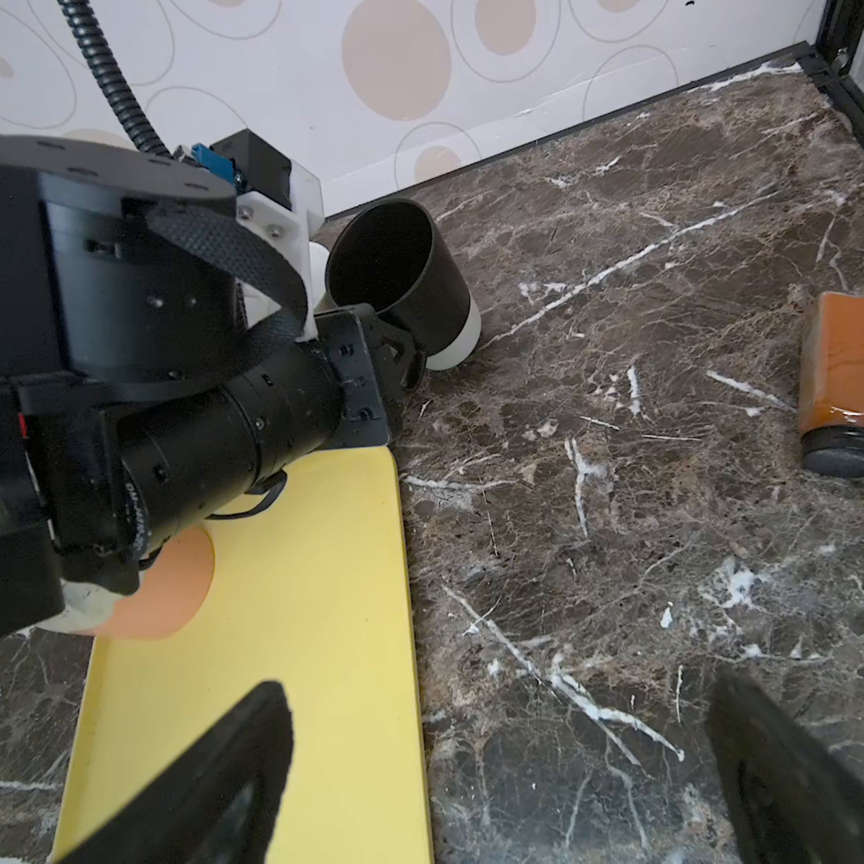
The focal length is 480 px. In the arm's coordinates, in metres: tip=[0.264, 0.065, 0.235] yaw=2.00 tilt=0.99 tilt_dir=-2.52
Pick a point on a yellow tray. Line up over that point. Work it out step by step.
Yellow tray: at (304, 619)
Going straight down, the gripper lands at: (606, 702)
Error right in the picture: about -0.214 m
Error up in the picture: about 0.053 m
Picture right, in the arm's axes = (cos(yaw), sin(yaw)) = (cos(2.00), sin(2.00)) = (-0.416, 0.909)
Picture up, in the arm's axes = (-sin(yaw), cos(yaw)) = (-0.909, -0.416)
Move = error right * picture right + error up * picture up = -0.214 * (-0.416, 0.909) + 0.053 * (-0.909, -0.416) = (0.041, -0.217) m
Target = tip + move = (0.264, 0.065) + (0.041, -0.217) = (0.305, -0.152) m
Length of the move = sqrt(0.041^2 + (-0.217)^2) = 0.221 m
Lined up before moving (within 0.02 m)? 0.221 >= 0.02, so no
